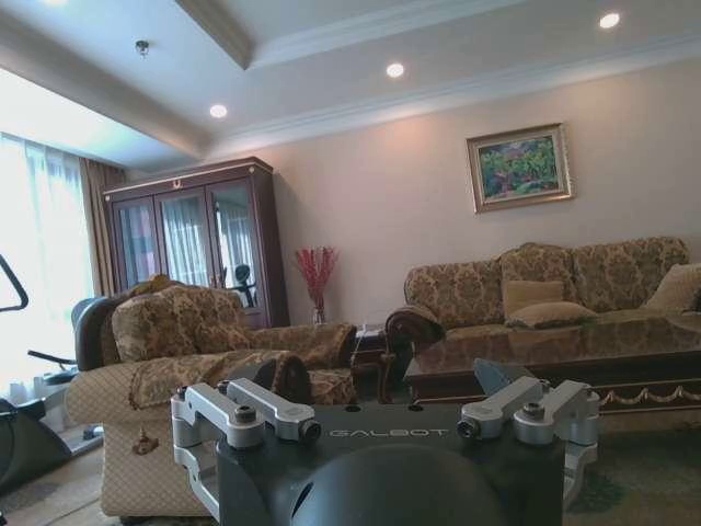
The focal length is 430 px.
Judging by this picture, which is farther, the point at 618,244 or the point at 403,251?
the point at 403,251

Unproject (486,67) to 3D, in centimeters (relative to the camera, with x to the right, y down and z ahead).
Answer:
(110.7, -164.8, 350.0)

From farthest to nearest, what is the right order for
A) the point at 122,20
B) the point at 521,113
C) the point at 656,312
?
the point at 521,113 > the point at 656,312 > the point at 122,20

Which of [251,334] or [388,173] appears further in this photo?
[388,173]

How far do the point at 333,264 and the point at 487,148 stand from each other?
5.462ft

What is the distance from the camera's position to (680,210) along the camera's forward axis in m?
3.340

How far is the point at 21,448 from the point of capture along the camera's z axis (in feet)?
7.597

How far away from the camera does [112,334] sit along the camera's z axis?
1777 millimetres

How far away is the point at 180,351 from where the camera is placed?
1.876 meters

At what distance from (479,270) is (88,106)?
3011mm

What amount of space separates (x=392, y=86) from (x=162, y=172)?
250.4 centimetres

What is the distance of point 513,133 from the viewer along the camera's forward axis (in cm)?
358.8

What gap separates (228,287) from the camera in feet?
12.186

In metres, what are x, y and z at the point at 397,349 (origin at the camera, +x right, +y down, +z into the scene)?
(0.317, 0.552, 2.993)

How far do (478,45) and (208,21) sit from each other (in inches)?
74.22

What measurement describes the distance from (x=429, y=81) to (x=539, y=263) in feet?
5.782

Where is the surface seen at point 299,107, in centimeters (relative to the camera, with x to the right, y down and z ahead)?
(-45.9, -143.4, 382.9)

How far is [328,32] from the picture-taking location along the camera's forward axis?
289.1 cm

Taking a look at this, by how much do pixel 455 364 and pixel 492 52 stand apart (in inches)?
103.87

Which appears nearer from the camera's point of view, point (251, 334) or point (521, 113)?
point (251, 334)

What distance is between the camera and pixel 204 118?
12.410 ft

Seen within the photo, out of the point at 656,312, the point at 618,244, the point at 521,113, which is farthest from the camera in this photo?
the point at 521,113

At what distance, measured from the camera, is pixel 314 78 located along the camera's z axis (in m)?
3.317
